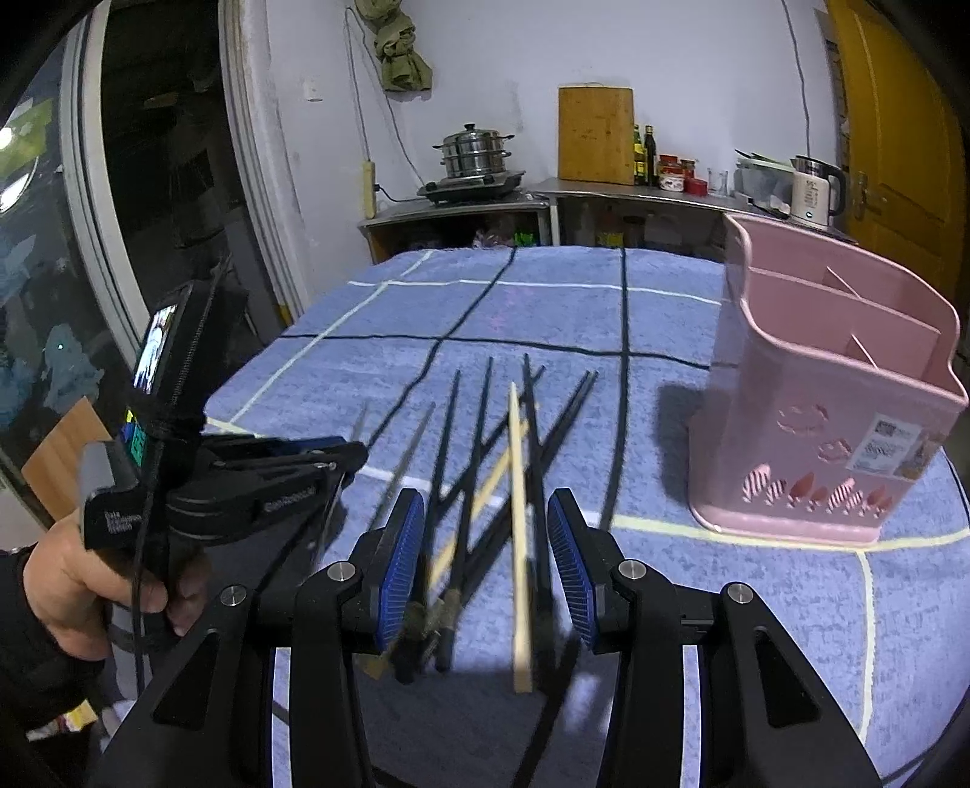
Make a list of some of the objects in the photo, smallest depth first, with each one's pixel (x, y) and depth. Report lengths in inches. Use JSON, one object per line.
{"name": "light wooden chopstick", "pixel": [522, 649], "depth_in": 5.3}
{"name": "black chopstick", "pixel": [405, 657], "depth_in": 5.4}
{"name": "black chopstick", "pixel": [542, 619], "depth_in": 5.7}
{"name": "black chopstick", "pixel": [451, 611], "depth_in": 5.9}
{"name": "clear drinking glass", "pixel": [718, 181], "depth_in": 39.8}
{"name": "dark glass bottle", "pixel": [650, 148], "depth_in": 43.3}
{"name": "stainless steel steamer pot", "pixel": [472, 151], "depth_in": 44.5}
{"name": "wooden cutting board", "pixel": [596, 143], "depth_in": 45.8}

